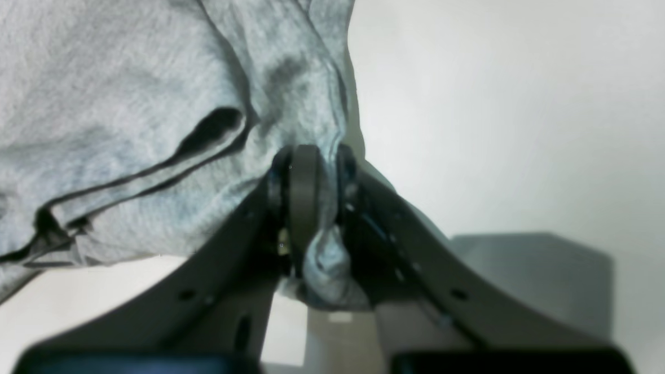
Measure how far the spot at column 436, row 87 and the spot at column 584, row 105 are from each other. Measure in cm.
approx. 4.9 centimetres
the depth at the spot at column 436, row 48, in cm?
approx. 11.8 centimetres
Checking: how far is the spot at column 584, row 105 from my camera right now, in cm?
approx. 10.1 centimetres
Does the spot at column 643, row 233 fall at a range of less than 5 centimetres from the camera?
nope
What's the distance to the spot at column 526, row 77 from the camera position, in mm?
approx. 107 millimetres
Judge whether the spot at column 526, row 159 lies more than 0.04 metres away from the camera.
yep
